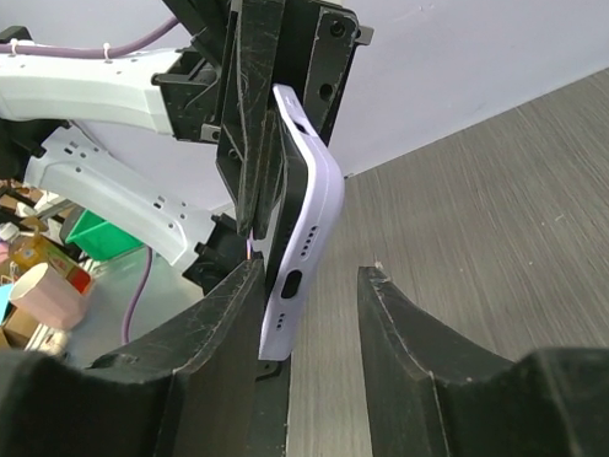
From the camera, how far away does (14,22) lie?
2.314 feet

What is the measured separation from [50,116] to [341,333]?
37.1 cm

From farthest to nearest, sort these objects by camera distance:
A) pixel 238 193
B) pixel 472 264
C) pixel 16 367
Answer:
1. pixel 472 264
2. pixel 238 193
3. pixel 16 367

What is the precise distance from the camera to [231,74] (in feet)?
0.860

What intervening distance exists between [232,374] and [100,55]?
394 millimetres

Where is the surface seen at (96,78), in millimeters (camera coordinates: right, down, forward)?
(-170, -123, 393)

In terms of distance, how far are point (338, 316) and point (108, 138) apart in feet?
1.720

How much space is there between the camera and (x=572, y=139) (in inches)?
22.91

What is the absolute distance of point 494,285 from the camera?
19.47 inches

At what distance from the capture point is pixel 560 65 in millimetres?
704

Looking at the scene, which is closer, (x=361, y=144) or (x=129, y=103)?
(x=129, y=103)

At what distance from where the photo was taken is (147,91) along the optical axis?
38.0 centimetres

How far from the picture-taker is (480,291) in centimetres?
49.8

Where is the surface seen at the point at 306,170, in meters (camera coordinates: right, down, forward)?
(0.001, -0.018, 0.149)

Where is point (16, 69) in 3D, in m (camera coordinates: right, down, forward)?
(-0.246, -0.136, 0.410)

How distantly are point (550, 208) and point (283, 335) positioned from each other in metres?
0.463

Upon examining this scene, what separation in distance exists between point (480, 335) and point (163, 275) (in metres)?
0.566

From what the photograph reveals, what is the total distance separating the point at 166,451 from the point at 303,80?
22.9 centimetres

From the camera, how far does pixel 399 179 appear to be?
705 mm

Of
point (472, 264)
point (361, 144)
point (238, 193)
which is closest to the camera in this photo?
point (238, 193)

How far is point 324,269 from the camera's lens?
648mm

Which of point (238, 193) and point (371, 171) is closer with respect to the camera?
point (238, 193)

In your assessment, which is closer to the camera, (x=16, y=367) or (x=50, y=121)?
(x=16, y=367)
